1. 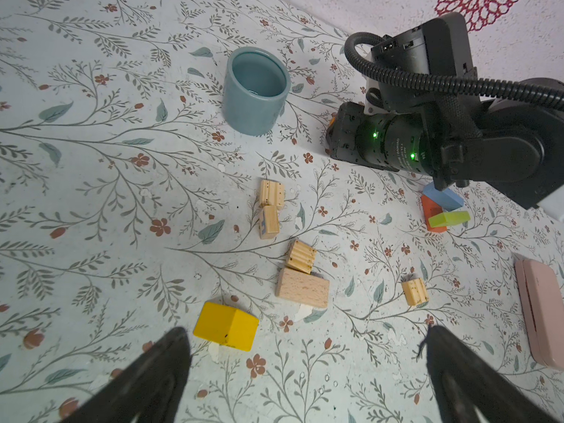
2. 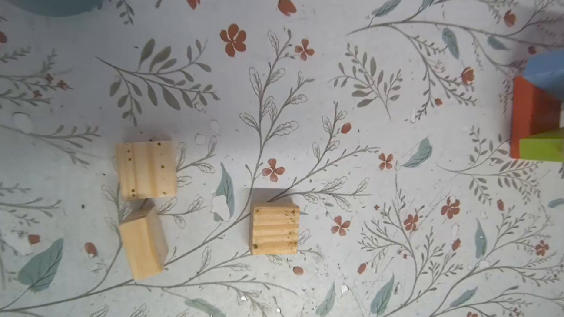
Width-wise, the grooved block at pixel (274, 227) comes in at 0.03 m.
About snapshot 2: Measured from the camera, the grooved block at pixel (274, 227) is 0.19 m away.
